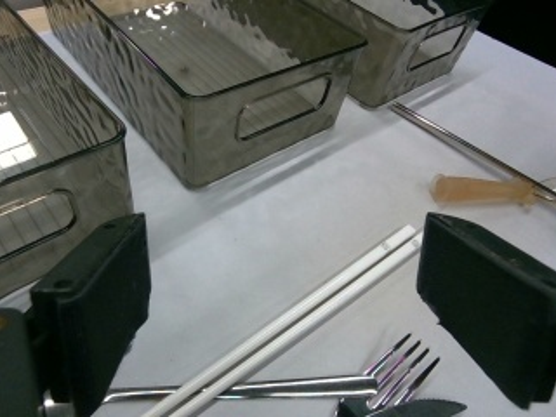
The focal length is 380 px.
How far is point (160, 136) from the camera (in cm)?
25.6
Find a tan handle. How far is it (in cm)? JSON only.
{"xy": [454, 188], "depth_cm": 28.0}
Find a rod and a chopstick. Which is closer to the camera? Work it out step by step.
Rod: at (402, 110), depth ≈ 35.6 cm
Chopstick: at (386, 256), depth ≈ 24.7 cm
Depths: 24.7 < 35.6
Answer: chopstick
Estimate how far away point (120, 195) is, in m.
0.20
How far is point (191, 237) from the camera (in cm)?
23.7
